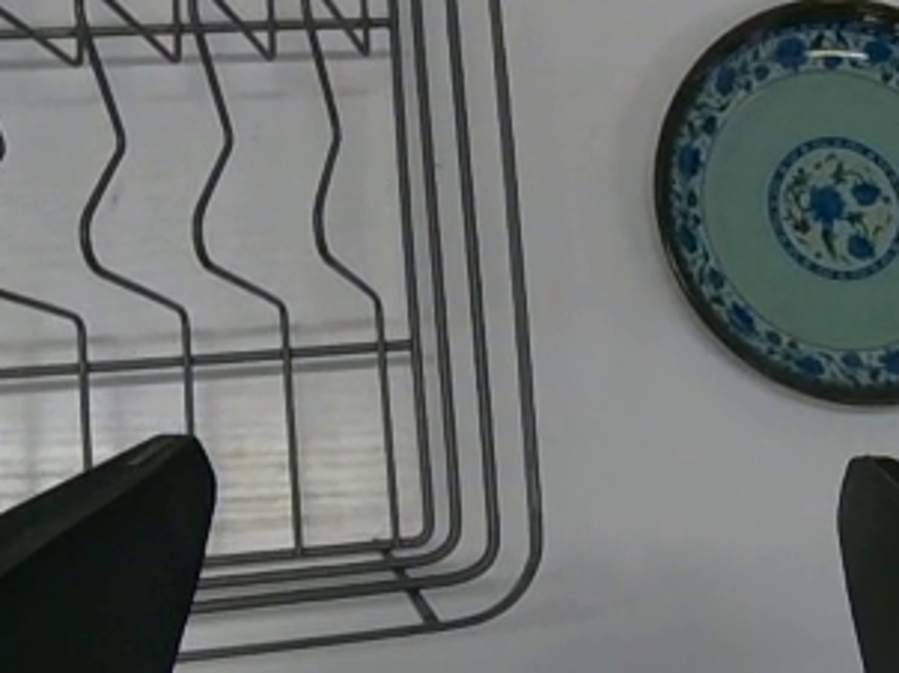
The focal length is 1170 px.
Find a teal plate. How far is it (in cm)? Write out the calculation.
Pixel: (852, 177)
Edge pixels: (854, 1), (854, 403)
Size in pixels = 403 − 1 = 402 px
Physical size ≈ 14.9 cm
Depth = focal length × physical size / size in pixels = 1170 × 14.9 / 402 = 43.4 cm
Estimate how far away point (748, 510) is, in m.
0.405
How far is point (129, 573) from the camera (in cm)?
12.5
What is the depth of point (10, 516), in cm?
11.1
